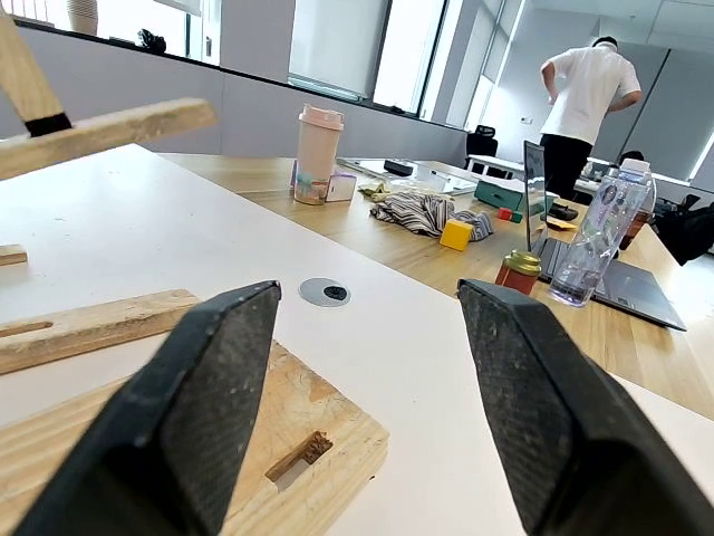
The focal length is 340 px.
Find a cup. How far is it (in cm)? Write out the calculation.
Position in the image: (320, 125)
Edges: (302, 201), (324, 110)
Size in pixels = sqrt((324 - 302)**2 + (201 - 110)**2) = 94 px
Physical size ~ 18.1 cm
Depth = focal length * physical size / size in pixels = 340 * 18.1 / 94 = 65.5 cm
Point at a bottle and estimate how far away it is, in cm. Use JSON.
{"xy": [620, 194], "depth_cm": 48.4}
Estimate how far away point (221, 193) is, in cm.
64.1
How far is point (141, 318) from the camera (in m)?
0.267
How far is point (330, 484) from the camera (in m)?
0.165
